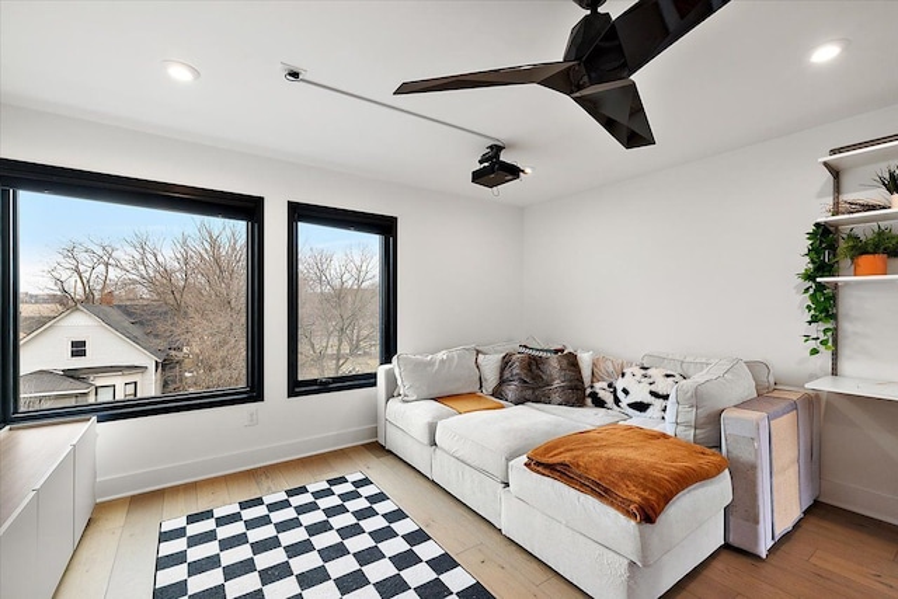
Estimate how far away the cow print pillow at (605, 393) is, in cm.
325.2
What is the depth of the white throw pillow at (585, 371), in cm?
350.2
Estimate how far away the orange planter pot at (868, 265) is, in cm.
226.8
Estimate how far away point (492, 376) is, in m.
3.697
